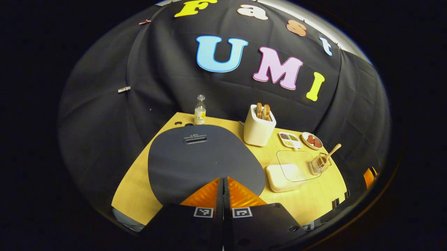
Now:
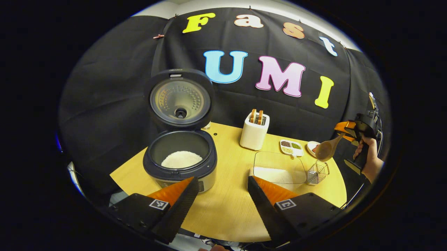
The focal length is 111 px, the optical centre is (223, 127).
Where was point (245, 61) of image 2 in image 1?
[244, 50]
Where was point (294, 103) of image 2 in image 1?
[288, 95]
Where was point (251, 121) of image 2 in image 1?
[259, 117]
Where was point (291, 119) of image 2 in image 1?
[284, 111]
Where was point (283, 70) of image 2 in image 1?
[281, 63]
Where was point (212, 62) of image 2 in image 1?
[206, 48]
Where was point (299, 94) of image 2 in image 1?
[294, 88]
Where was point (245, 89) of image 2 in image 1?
[241, 80]
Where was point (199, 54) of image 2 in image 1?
[191, 38]
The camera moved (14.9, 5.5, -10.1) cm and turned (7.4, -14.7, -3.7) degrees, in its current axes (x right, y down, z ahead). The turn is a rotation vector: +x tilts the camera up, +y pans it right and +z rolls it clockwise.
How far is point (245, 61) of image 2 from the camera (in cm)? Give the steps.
Match in image 1: (244, 50)
Lens distortion: too large to triangulate
Depth by eye ≈ 64.7 cm
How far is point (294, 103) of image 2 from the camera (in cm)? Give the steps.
Match in image 1: (288, 95)
Lens distortion: too large to triangulate
Depth by eye ≈ 67.2 cm
